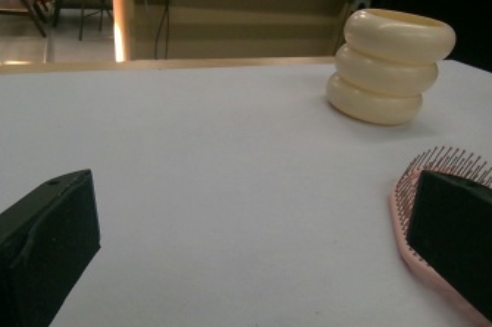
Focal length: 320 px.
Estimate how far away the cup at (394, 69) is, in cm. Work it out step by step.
Actual size ≈ 9.8 cm
Edge pixels: (338, 52), (434, 81)
Size in the image = √((434 - 338)² + (81 - 52)²) = 100 px
Distance = focal length · actual size / size in the image = 320 · 9.8 / 100 = 31.4 cm
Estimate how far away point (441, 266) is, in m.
0.086
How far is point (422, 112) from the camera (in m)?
0.391
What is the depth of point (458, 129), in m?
0.358
